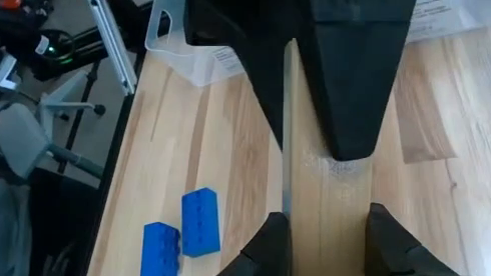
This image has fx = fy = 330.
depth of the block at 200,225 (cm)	32
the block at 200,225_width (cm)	3
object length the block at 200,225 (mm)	65
